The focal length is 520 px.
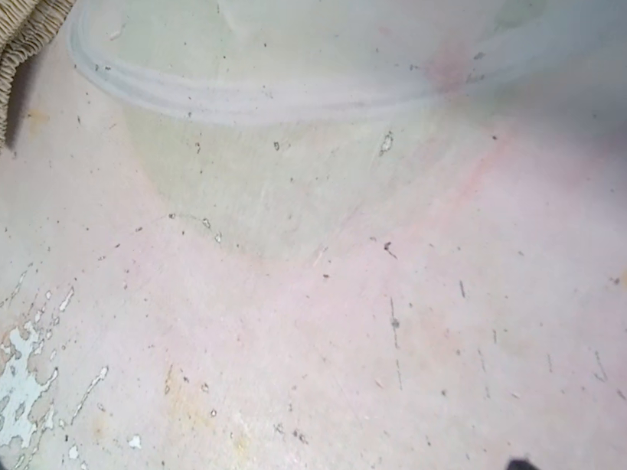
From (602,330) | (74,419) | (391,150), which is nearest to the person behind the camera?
(602,330)

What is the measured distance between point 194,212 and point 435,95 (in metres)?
0.12

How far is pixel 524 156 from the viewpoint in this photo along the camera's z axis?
0.18 m

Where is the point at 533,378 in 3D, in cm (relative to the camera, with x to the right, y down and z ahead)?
(6.9, 4.2, 18.4)

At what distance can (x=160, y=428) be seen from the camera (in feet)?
0.82

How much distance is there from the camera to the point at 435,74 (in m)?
0.20

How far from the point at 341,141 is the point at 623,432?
0.12 metres

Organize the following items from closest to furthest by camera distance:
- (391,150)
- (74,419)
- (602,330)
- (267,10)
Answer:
(602,330) < (391,150) < (267,10) < (74,419)

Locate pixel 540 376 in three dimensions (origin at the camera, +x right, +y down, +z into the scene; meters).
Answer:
(0.070, 0.041, 0.183)

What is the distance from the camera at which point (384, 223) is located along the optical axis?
0.668 feet

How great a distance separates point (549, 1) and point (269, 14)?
107 millimetres

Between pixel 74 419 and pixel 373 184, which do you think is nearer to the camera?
pixel 373 184

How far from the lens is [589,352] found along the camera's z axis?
0.584 feet

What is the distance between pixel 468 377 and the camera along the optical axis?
192 mm

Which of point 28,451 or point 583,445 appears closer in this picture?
point 583,445

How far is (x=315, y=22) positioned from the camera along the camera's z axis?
21.4 centimetres

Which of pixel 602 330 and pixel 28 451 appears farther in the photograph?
pixel 28 451

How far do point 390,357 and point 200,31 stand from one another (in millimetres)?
160

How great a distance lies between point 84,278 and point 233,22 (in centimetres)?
15.0

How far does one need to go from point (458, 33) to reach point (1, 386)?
309 millimetres

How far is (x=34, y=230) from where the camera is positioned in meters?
0.29

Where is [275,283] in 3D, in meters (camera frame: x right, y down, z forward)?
(-0.017, 0.019, 0.223)

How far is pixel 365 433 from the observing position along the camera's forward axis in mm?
208
